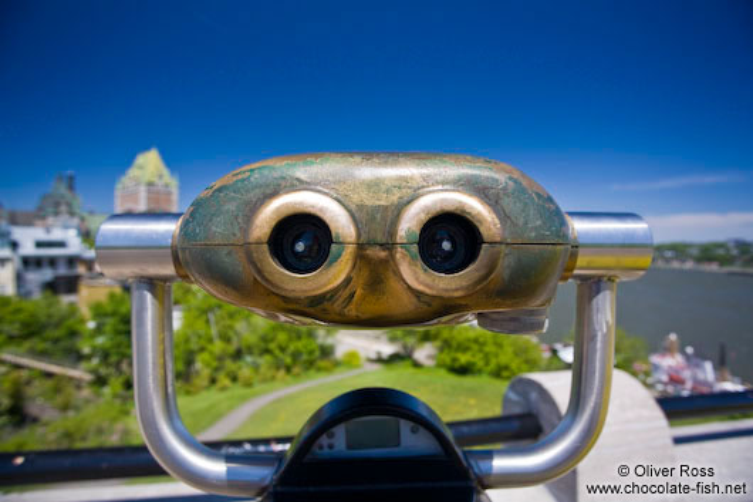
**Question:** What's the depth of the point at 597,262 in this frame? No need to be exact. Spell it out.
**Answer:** thirty-nine centimetres

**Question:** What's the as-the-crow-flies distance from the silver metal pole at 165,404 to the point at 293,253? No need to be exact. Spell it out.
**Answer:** nineteen centimetres

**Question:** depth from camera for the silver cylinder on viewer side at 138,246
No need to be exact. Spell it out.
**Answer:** thirty-seven centimetres

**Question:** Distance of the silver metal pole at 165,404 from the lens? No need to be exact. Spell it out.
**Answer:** forty-one centimetres

